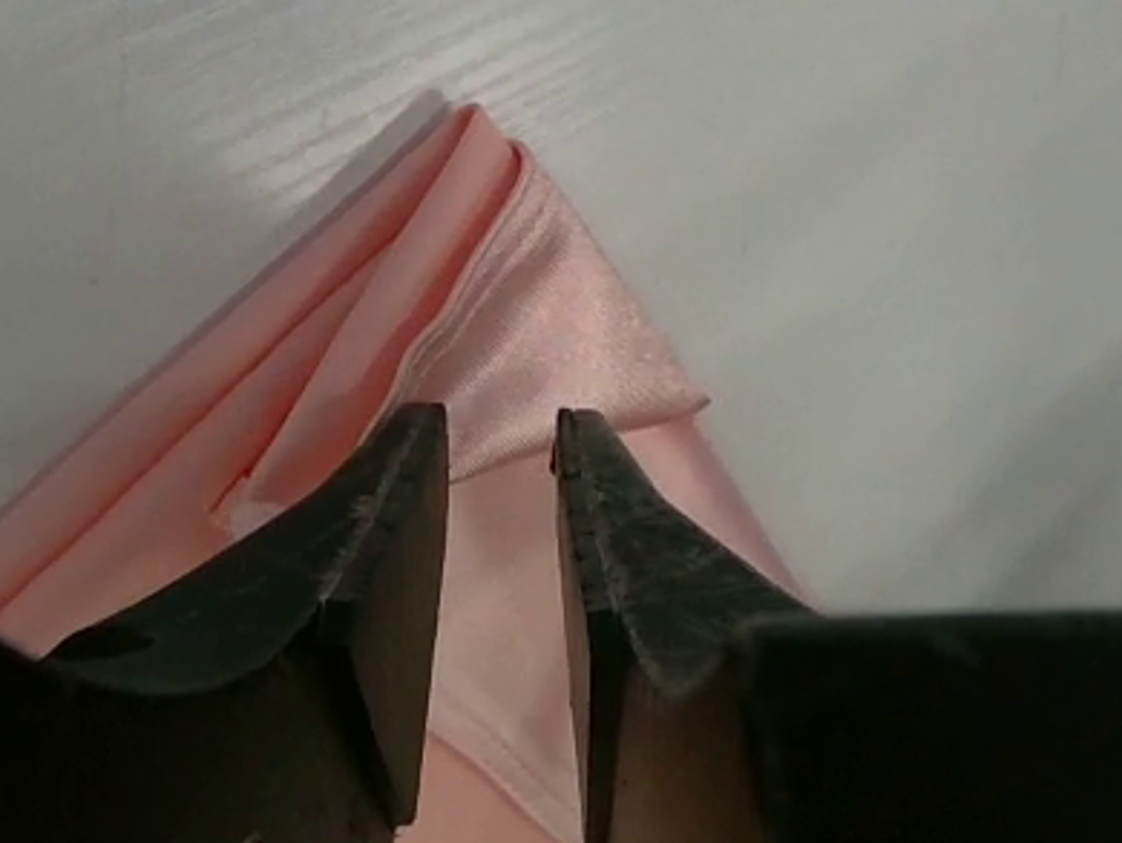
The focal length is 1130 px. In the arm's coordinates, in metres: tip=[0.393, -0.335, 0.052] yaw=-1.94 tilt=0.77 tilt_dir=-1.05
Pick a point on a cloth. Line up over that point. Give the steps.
Cloth: pixel (455, 286)
Where the gripper would land: (393, 348)
Gap right in the image: about 0.012 m
Gap up in the image: about 0.008 m
Image right, in the arm's axes = (cos(yaw), sin(yaw)) = (cos(-1.94), sin(-1.94)) = (-0.361, -0.933)
Image up, in the arm's axes = (-sin(yaw), cos(yaw)) = (0.933, -0.361)
Move = gap right * image right + gap up * image up = 0.012 * (-0.361, -0.933) + 0.008 * (0.933, -0.361) = (0.003, -0.014) m
New position = tip + move = (0.393, -0.335) + (0.003, -0.014) = (0.396, -0.349) m
Length of the move = sqrt(0.003^2 + (-0.014)^2) = 0.014 m
Already lined up (within 0.02 m)? 0.014 < 0.02, so yes
